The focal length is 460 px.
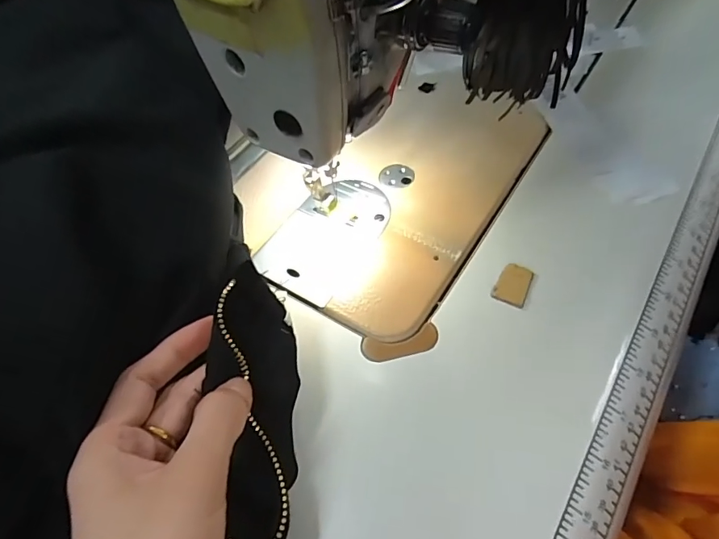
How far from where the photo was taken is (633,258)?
26.4cm

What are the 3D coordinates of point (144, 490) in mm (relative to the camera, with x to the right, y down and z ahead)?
(-77, 79, 166)

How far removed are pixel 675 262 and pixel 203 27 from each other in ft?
0.90

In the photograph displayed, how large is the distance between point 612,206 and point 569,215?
2.7 cm

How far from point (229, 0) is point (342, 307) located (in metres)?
0.16

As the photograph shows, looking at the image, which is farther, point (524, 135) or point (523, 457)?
point (524, 135)

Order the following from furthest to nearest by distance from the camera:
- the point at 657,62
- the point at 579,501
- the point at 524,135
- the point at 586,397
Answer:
the point at 657,62
the point at 524,135
the point at 586,397
the point at 579,501

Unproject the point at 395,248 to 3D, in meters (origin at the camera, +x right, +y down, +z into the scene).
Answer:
(0.022, -0.013, 0.290)

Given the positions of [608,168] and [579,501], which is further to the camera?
[608,168]

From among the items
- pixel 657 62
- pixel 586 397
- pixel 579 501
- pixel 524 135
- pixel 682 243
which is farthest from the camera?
pixel 657 62

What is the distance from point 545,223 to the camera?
0.29 metres

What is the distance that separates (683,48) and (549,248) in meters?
0.24

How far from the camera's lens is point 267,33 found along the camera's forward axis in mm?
182

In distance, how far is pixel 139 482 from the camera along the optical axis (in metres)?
0.17

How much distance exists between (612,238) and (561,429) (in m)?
0.12

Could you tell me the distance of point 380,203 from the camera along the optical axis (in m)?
0.31

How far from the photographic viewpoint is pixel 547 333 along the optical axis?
245 mm

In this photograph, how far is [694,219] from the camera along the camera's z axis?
0.911 ft

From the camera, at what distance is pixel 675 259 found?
26.5 centimetres

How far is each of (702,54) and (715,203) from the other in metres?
0.16

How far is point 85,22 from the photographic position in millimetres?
443

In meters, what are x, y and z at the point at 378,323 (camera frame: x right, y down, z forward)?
(0.011, 0.030, 0.262)
